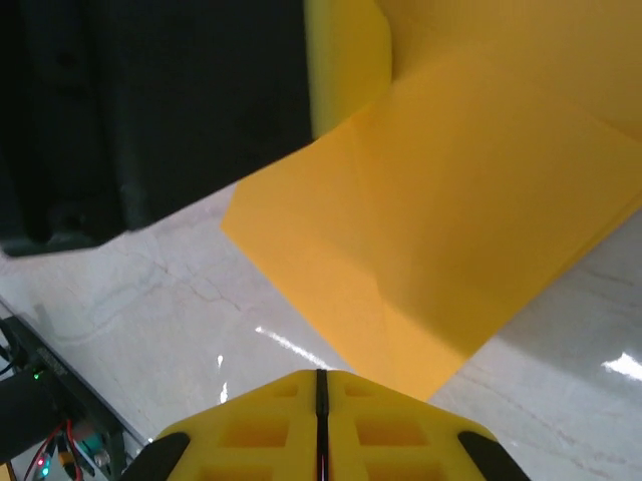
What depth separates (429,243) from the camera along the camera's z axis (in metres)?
0.107

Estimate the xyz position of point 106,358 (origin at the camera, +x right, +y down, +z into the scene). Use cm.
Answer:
(-14.6, 8.1, 27.3)

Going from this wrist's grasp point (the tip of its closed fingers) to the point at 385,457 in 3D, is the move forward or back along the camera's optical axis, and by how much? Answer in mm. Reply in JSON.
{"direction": "back", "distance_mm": 36}

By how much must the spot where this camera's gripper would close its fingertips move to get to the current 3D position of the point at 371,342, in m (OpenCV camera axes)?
(0.017, -0.002, 0.035)

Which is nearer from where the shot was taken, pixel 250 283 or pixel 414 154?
pixel 414 154

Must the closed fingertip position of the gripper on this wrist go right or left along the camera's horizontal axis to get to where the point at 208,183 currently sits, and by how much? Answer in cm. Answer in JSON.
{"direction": "left", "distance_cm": 2.0}

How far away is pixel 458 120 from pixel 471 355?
0.063 meters

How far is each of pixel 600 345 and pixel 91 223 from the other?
0.108 m

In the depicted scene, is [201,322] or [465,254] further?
[201,322]

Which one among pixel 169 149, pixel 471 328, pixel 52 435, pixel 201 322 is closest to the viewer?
pixel 169 149

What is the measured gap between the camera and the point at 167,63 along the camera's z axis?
0.193ft

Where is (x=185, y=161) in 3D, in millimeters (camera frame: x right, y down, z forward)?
(-21, -13, 64)

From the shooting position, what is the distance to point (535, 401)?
0.102 m

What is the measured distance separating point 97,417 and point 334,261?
0.891 ft

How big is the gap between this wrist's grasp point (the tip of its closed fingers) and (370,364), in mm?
42

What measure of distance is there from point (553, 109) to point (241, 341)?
0.140m

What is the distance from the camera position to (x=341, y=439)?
61 millimetres

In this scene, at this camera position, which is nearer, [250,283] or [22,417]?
[250,283]

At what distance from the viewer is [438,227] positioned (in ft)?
0.341

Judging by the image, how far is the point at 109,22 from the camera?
0.055 m

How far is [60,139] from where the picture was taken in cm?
6.1

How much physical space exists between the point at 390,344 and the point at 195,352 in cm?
11.4

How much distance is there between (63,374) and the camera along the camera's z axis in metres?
0.328

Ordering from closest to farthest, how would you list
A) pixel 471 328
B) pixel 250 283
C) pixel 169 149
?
pixel 169 149 < pixel 471 328 < pixel 250 283

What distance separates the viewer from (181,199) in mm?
65

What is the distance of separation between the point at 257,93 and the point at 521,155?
0.198ft

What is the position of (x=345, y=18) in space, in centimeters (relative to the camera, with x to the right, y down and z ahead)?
(0.5, -4.1, 7.2)
